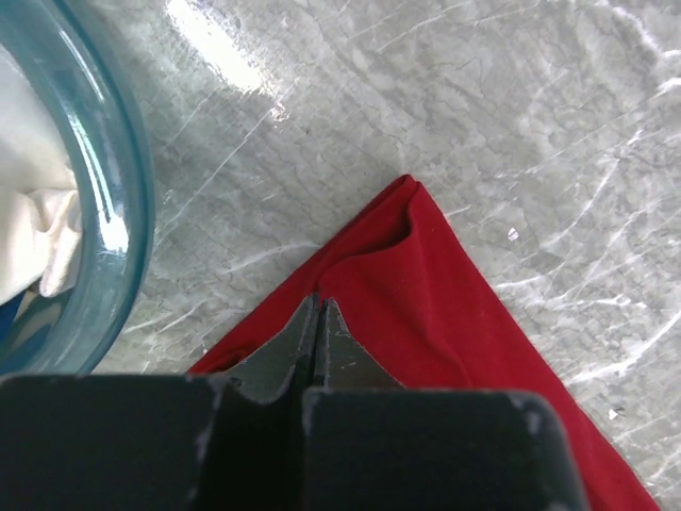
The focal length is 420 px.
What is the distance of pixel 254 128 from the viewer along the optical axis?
7.33 inches

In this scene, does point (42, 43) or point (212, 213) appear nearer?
point (42, 43)

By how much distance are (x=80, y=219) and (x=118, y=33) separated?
98 mm

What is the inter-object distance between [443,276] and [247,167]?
0.119 metres

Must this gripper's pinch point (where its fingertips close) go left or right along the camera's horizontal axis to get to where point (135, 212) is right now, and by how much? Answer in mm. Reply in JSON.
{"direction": "left", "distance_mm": 47}

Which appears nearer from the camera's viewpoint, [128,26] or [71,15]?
[71,15]

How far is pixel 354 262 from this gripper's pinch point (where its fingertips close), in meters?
0.067

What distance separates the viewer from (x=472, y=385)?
0.824 feet

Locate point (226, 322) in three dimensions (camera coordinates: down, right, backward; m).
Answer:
(0.032, -0.057, -0.211)

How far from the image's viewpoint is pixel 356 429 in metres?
0.031

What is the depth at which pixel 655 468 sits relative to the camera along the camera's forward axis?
334mm

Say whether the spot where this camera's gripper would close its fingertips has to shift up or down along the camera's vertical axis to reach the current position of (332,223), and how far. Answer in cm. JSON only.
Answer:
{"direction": "up", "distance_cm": 3.5}

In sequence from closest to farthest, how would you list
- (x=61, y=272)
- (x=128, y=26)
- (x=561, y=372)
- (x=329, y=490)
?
(x=329, y=490), (x=61, y=272), (x=128, y=26), (x=561, y=372)

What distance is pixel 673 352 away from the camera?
29.6cm

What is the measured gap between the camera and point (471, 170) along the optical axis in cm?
21.7

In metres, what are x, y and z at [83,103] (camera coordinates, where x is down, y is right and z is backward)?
(-0.037, -0.061, -0.098)

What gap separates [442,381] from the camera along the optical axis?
9.57 inches

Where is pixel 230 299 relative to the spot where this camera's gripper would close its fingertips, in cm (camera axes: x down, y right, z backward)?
(0.3, -4.8, -5.9)

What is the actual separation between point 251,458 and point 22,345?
147 millimetres

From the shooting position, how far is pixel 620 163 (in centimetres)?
23.7

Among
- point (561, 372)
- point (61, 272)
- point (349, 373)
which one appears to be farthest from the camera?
point (561, 372)

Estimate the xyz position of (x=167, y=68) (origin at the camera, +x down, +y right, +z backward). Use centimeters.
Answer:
(-7.9, -7.1, -17.1)

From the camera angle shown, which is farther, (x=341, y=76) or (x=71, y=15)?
(x=341, y=76)

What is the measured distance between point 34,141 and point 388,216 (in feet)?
0.486

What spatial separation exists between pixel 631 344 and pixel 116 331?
0.315 metres

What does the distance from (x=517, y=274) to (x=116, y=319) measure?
0.691 feet

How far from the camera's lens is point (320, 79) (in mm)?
186
